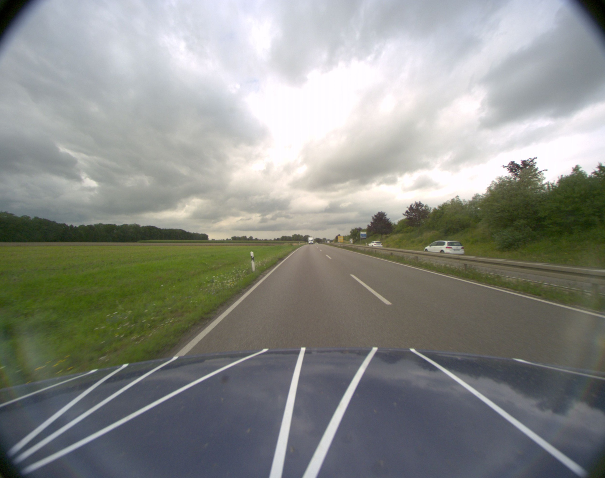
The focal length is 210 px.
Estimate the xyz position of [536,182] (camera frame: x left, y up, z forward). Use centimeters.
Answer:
(-2296, 575, 2093)

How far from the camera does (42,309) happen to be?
495cm

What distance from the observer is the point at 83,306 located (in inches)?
214

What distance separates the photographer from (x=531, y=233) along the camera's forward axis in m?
20.6

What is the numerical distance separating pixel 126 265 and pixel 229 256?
731cm

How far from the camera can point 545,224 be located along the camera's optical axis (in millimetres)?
19655

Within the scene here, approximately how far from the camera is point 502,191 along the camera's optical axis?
76.0 ft

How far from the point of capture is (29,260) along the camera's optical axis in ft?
41.9

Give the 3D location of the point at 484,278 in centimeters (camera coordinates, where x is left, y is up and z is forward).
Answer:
(-743, -153, 873)

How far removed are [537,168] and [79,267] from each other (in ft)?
133

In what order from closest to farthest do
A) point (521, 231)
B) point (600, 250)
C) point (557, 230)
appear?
point (600, 250) → point (557, 230) → point (521, 231)

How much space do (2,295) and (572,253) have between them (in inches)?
1202

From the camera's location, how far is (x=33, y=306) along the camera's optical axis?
5.03 m

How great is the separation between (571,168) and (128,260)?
38.0 metres

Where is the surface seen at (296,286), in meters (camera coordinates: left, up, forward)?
(0.25, -1.61, 7.60)

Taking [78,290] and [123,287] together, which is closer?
[78,290]

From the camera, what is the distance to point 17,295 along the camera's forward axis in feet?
17.4

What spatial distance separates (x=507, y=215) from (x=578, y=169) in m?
6.77

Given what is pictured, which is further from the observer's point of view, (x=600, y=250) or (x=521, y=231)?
(x=521, y=231)

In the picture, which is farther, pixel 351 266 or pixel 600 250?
pixel 600 250

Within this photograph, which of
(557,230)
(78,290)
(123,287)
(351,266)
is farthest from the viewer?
(557,230)

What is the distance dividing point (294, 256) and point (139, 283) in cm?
1392

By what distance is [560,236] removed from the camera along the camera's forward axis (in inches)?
750
